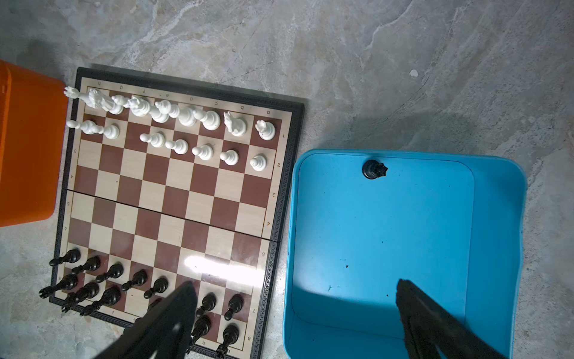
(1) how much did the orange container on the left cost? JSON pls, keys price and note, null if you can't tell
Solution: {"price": null, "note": "can't tell the price from a photo"}
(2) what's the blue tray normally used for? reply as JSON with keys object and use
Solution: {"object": "blue tray", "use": "holding or storing small items"}
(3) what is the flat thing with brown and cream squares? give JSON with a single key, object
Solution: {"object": "chessboard"}
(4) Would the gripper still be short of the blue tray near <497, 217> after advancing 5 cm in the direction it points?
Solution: yes
